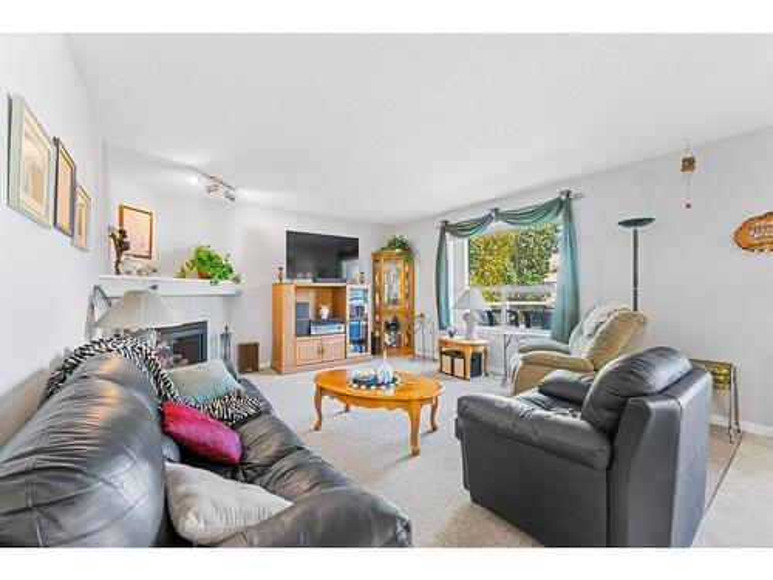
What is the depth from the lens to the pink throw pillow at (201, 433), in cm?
144.1
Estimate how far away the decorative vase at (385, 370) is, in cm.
265.2
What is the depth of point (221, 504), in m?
0.819
